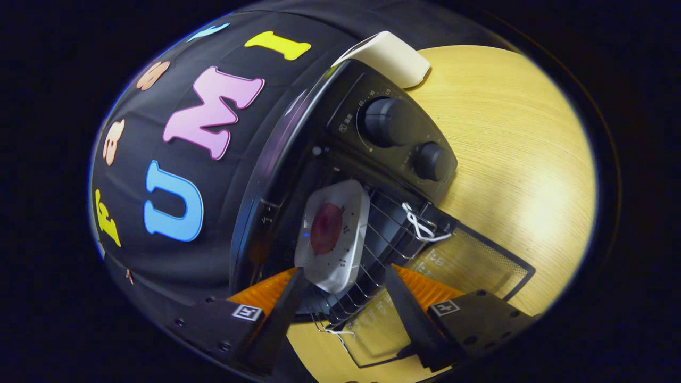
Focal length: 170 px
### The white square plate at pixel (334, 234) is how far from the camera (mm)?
It's 201 millimetres away.

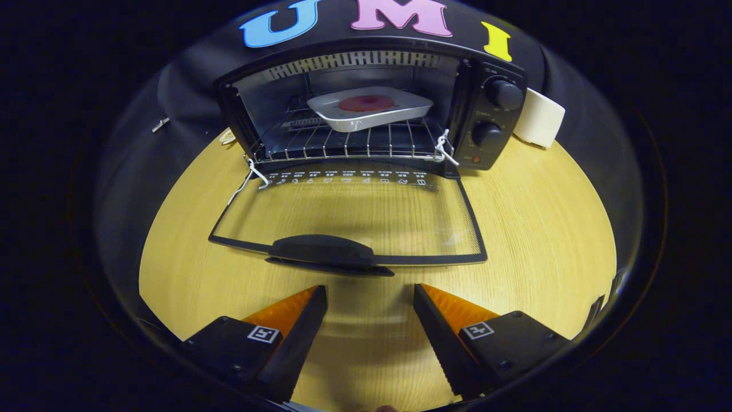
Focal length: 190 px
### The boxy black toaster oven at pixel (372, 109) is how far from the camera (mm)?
It's 188 millimetres away.

